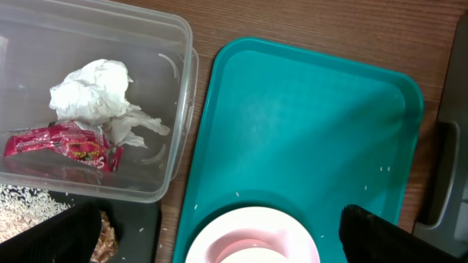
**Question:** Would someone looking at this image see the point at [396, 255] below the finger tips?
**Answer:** yes

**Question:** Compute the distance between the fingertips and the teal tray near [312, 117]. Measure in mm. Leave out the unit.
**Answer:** 296

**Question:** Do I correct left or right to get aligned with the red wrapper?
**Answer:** left

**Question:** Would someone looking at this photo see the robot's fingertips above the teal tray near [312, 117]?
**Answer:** no

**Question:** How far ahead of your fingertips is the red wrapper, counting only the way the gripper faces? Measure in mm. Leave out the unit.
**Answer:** 178

